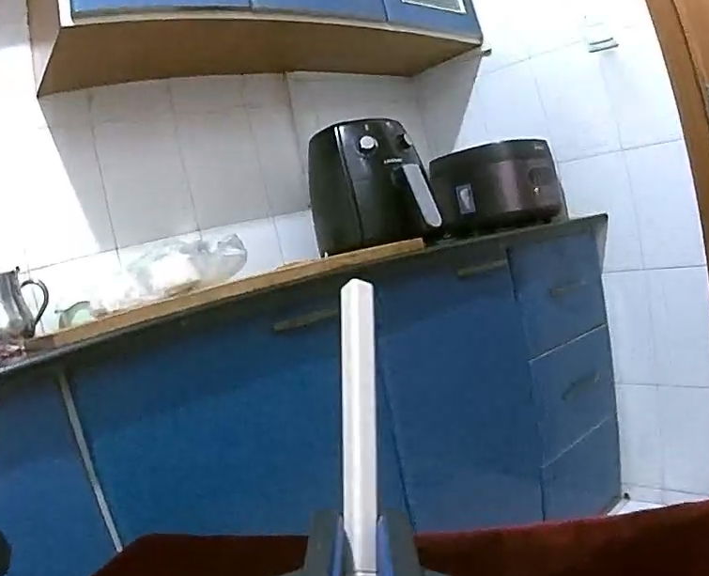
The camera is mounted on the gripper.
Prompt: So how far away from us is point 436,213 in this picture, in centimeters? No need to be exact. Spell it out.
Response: One hundred thirteen centimetres

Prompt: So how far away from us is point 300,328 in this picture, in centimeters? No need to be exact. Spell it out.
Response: Eighty-two centimetres

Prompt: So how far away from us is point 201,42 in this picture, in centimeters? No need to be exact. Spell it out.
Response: One hundred ten centimetres

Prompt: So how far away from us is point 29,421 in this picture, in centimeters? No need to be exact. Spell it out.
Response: Fifty-seven centimetres

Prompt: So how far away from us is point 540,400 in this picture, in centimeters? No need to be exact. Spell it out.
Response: One hundred seventeen centimetres

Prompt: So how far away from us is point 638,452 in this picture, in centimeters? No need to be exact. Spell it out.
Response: One hundred thirty-seven centimetres

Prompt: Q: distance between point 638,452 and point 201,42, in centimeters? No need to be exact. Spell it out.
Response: One hundred forty-six centimetres

